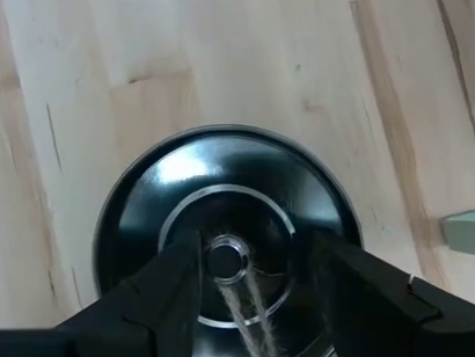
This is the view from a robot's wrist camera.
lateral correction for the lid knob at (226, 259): Left: 1 cm
